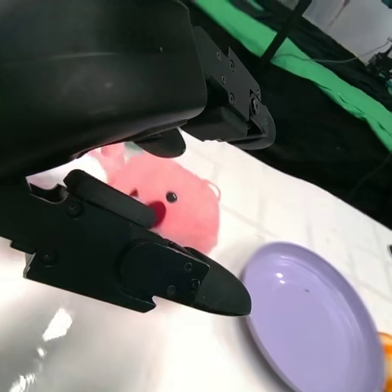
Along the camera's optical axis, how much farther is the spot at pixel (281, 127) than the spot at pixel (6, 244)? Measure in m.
0.605 metres
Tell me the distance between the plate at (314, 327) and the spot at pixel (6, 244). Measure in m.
0.347 metres
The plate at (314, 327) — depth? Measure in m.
0.389 metres
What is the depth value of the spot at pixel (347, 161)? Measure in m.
0.885 metres
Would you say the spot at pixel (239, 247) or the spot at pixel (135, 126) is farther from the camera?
The spot at pixel (239, 247)
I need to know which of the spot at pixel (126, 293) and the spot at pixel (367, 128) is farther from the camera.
The spot at pixel (367, 128)
